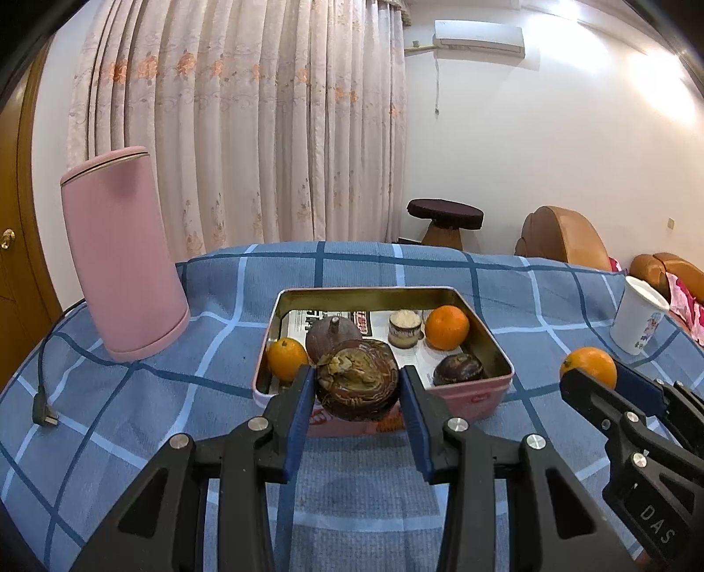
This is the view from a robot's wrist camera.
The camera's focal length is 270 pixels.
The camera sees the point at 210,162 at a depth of 838 millimetres.
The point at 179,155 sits 690 millimetres from the camera.
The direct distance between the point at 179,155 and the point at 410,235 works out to 2243 millimetres.
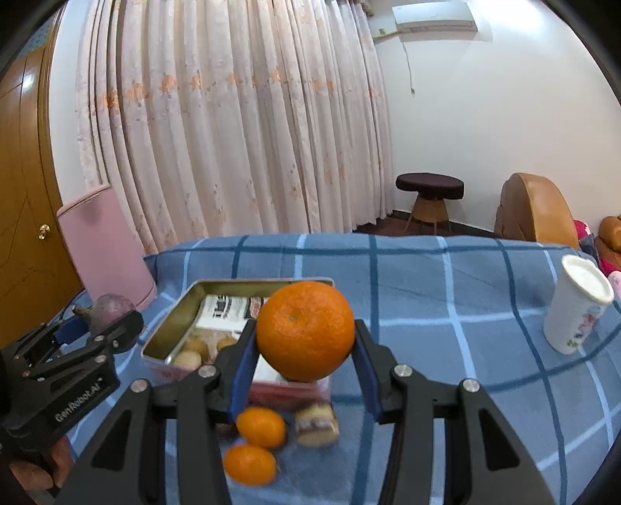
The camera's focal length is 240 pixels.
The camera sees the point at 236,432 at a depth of 161 millimetres.
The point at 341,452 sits 147 millimetres from the camera.
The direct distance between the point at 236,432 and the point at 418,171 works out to 2559 millimetres.
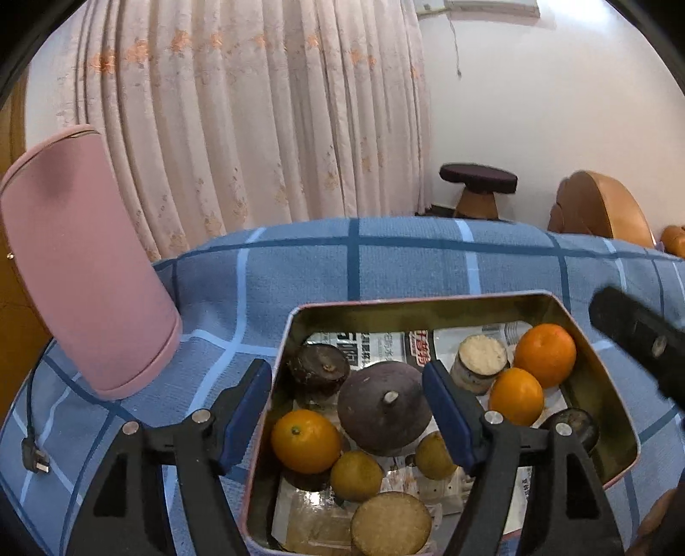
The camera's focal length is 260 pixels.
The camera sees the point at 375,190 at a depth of 1571 millimetres.
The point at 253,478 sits 86 millimetres from the camera.
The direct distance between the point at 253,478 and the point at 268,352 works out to 127 millimetres.
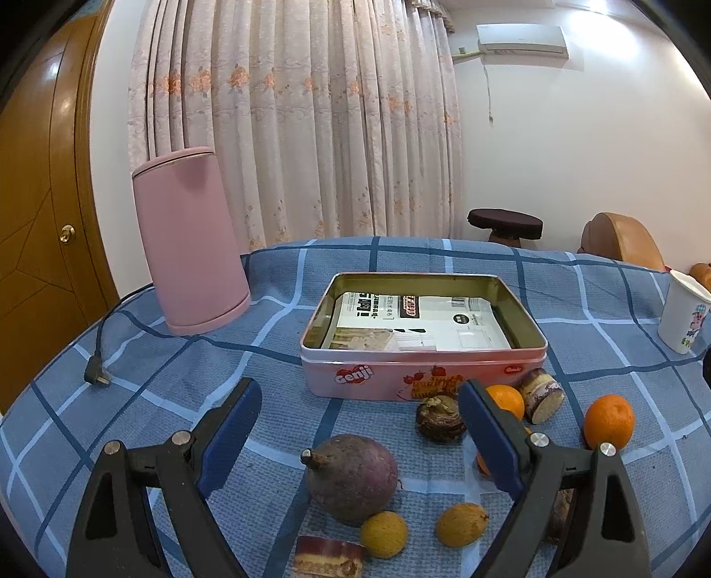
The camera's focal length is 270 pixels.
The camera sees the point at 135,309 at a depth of 337 millimetres.
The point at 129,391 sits 207 millimetres from the camera.
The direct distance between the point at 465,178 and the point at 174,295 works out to 2594 millimetres.
